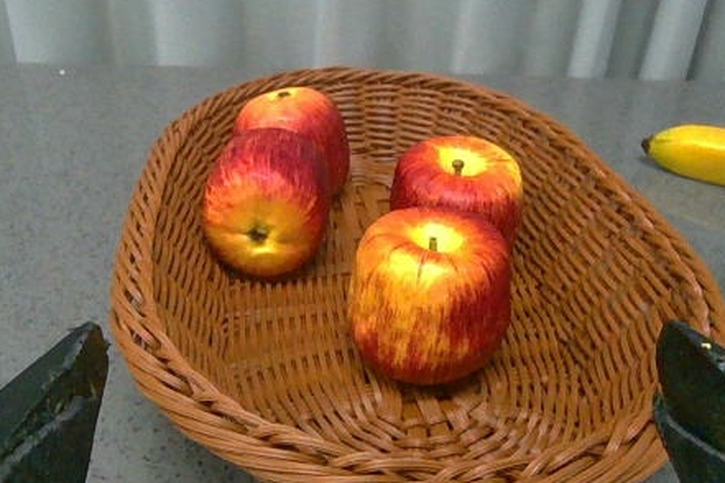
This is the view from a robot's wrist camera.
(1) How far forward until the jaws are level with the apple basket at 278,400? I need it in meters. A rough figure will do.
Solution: About 0.11 meters
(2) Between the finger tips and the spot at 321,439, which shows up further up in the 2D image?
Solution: The finger tips
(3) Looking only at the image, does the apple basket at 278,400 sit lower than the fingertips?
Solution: Yes
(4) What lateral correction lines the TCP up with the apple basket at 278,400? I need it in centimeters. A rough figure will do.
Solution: Left by 2 centimeters
